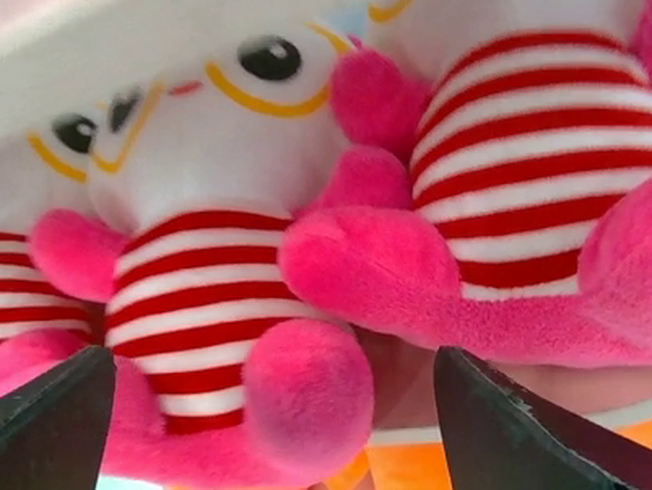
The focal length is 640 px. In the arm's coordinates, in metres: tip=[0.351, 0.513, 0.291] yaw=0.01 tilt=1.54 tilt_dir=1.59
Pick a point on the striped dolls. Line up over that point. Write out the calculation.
Striped dolls: at (308, 396)
Where the gripper would land: (273, 360)
Error right in the image: about -0.002 m
Error up in the image: about 0.001 m
Image right, in the arm's axes = (cos(yaw), sin(yaw)) = (cos(0.01), sin(0.01)) = (1.000, 0.010)
Image up, in the arm's axes = (-sin(yaw), cos(yaw)) = (-0.010, 1.000)
Move = error right * image right + error up * image up = -0.002 * (1.000, 0.010) + 0.001 * (-0.010, 1.000) = (-0.002, 0.001) m
Target = tip + move = (0.351, 0.513) + (-0.002, 0.001) = (0.349, 0.514) m
Length of the move = sqrt((-0.002)^2 + 0.001^2) = 0.002 m
Lined up before the move (within 0.02 m)? 0.002 < 0.02, so yes
